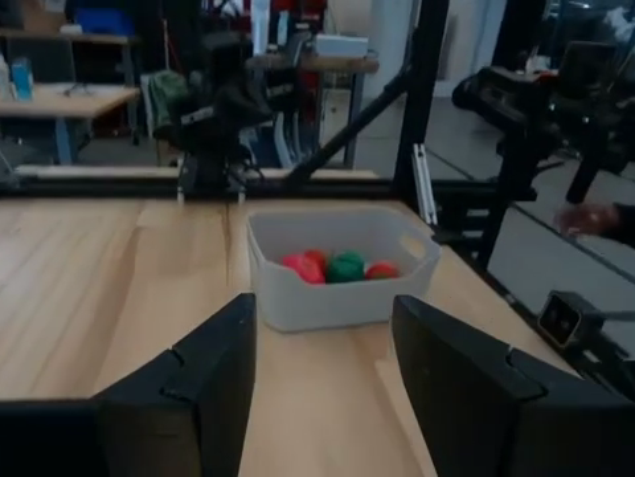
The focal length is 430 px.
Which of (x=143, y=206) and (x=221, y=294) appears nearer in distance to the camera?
(x=221, y=294)

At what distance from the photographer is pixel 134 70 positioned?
13.155ft

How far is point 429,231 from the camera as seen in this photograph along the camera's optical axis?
2.311 ft

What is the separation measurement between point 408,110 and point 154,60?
4052mm

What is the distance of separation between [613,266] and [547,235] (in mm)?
481

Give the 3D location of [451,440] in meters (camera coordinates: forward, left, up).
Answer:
(0.079, -0.024, -0.037)

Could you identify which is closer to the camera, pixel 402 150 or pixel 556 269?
pixel 402 150

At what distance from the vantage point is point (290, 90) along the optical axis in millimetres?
623

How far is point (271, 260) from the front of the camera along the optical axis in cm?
53.8

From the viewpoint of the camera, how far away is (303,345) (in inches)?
16.77

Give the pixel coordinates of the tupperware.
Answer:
(343, 281)

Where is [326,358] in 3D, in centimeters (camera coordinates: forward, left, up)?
(41.1, -0.7, -11.5)

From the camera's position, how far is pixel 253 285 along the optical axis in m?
0.508

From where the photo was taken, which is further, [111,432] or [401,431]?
[401,431]

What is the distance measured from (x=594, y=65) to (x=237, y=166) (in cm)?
64.3

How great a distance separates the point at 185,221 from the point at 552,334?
518 mm

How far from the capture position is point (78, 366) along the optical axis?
0.367 m

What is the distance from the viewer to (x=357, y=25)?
4.121m
